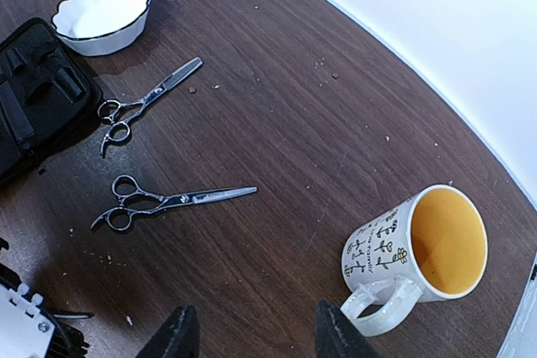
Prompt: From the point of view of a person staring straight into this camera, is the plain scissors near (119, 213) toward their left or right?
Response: right

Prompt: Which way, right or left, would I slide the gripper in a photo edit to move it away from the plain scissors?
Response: right

